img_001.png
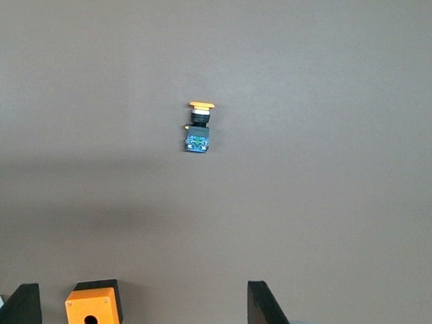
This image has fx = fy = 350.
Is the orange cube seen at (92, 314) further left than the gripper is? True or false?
true
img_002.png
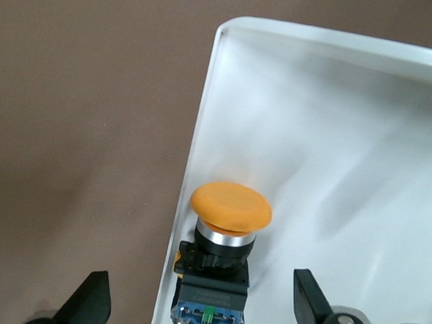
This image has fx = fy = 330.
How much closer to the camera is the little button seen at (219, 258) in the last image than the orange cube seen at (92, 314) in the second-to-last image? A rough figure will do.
16 inches
